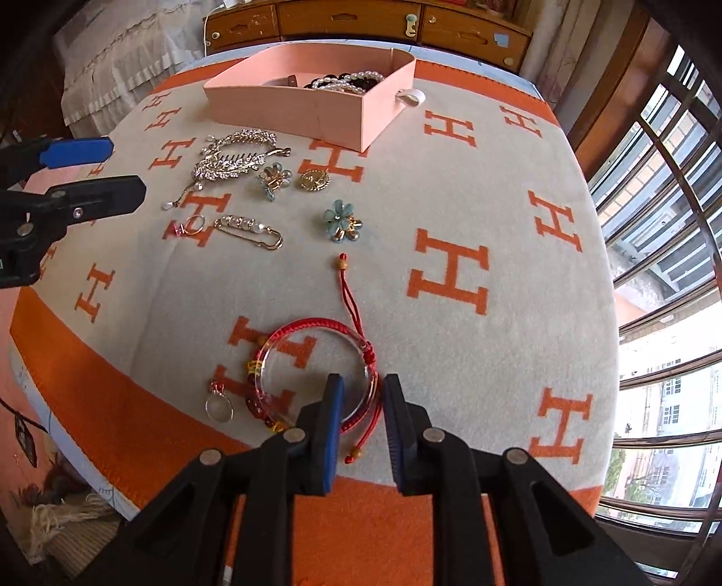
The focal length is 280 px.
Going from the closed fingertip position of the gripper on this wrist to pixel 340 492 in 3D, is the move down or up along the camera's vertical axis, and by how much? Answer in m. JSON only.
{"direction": "down", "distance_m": 0.050}

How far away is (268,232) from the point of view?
15.4 cm

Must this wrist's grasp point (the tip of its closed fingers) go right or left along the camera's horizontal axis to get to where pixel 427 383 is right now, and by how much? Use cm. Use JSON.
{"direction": "right", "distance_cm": 3.0}

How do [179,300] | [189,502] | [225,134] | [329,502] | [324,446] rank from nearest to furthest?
[189,502] < [324,446] < [329,502] < [179,300] < [225,134]

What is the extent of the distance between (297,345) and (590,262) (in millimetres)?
215

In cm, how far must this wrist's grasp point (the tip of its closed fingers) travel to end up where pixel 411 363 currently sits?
2.6

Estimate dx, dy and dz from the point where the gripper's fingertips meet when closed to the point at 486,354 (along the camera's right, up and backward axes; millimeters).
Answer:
(64, 13, -4)

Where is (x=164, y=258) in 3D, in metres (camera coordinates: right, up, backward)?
(-0.134, 0.035, -0.149)

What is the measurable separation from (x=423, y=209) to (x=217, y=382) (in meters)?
0.156

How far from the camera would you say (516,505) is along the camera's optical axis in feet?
0.157

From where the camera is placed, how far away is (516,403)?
12.4cm

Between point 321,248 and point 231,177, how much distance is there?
0.308 feet

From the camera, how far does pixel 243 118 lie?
185 millimetres

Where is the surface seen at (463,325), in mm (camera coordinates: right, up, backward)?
(53, -8, -138)

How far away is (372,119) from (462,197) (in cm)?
8.4

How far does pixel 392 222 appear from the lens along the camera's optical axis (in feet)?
0.517

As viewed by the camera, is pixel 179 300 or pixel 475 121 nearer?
pixel 179 300

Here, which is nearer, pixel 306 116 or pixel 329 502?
pixel 329 502

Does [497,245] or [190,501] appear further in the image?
[497,245]

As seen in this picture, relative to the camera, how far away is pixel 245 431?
0.119 meters

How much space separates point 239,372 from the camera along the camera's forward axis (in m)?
0.128

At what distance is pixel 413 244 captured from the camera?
0.153m

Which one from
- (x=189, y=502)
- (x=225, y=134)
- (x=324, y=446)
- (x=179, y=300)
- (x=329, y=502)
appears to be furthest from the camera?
(x=225, y=134)

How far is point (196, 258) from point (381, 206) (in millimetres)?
121

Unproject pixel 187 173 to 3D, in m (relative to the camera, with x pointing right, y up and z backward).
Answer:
(-0.146, 0.115, -0.176)

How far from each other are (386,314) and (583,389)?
13.4cm

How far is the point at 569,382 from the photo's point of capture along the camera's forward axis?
127mm
